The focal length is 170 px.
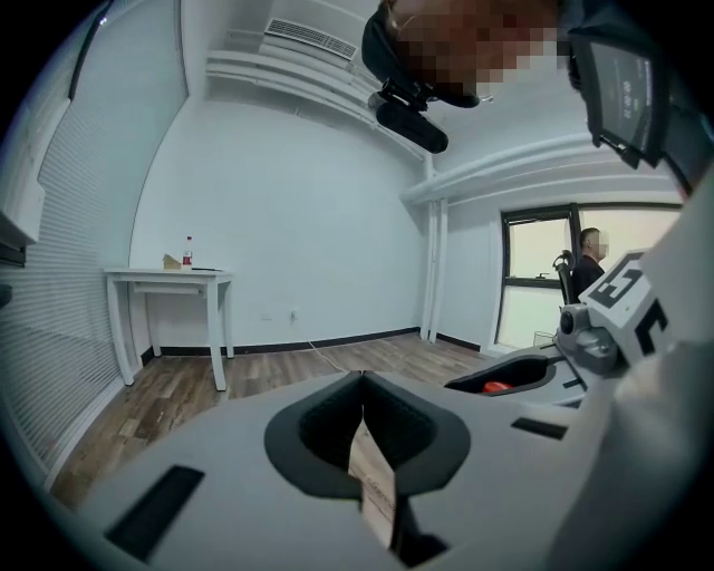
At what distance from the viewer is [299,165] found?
4.497 feet

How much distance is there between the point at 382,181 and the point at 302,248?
1295 millimetres

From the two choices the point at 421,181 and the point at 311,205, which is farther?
the point at 421,181

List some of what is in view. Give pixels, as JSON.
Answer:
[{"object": "red cap", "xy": [491, 387]}]

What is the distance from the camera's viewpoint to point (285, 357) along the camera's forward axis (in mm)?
1335

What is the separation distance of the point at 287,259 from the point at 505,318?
8.208 ft

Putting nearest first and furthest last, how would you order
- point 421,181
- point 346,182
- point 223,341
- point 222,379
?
1. point 222,379
2. point 223,341
3. point 346,182
4. point 421,181

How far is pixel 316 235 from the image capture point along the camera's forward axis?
1536 mm

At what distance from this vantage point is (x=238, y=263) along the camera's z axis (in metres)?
1.200

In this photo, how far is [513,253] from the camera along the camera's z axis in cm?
161.6

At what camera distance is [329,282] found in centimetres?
164.3

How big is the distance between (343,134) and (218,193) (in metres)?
1.485

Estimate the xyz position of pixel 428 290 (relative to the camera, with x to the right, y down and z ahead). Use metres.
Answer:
(0.904, 0.080, 2.120)

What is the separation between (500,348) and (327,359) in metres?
1.893

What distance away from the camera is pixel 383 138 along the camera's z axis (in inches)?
72.98

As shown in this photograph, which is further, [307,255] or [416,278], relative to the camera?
[416,278]

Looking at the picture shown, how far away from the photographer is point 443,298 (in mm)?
2104

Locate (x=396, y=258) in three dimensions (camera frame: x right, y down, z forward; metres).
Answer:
(0.454, -0.329, 2.056)
